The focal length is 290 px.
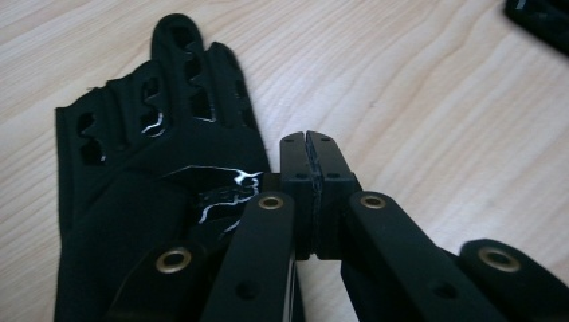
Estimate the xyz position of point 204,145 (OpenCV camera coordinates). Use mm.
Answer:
(-38, -7, 137)

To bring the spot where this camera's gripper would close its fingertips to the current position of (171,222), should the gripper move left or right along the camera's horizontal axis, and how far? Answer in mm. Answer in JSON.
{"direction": "left", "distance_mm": 57}

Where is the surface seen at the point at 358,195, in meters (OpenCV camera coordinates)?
(0.020, 0.009, 0.080)

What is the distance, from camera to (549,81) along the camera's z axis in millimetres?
165

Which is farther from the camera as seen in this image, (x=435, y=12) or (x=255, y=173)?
(x=435, y=12)

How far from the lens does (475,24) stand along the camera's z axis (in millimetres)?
181

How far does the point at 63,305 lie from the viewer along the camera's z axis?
119mm

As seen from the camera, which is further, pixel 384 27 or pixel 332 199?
pixel 384 27

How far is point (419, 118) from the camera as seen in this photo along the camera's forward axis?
0.514 ft

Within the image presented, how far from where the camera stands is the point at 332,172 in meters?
0.087

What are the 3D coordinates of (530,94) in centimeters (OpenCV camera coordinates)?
(13.8, -3.7, 16.2)

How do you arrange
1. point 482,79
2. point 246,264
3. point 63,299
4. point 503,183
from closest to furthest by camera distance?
point 246,264
point 63,299
point 503,183
point 482,79

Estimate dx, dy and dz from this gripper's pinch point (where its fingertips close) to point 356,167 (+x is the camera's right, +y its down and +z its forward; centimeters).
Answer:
(2.6, 0.1, 3.6)

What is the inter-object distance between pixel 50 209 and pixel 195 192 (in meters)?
0.074

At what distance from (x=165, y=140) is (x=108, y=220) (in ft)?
0.142

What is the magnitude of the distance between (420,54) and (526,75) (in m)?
0.060

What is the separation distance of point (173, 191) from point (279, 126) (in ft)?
0.206

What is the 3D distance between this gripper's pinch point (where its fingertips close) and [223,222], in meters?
0.044

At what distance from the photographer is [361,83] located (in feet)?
0.544

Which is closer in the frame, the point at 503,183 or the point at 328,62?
the point at 503,183

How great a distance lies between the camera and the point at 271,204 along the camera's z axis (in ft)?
0.259

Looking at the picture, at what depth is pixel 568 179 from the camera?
14.3 cm

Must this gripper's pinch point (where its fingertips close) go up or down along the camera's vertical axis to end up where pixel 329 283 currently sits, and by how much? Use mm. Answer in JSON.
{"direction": "down", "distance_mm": 52}

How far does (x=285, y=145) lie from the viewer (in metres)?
0.107

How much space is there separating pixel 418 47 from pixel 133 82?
0.552 ft

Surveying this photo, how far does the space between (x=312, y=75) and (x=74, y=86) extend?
0.451 ft

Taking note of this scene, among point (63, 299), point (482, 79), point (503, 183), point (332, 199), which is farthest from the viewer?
point (482, 79)
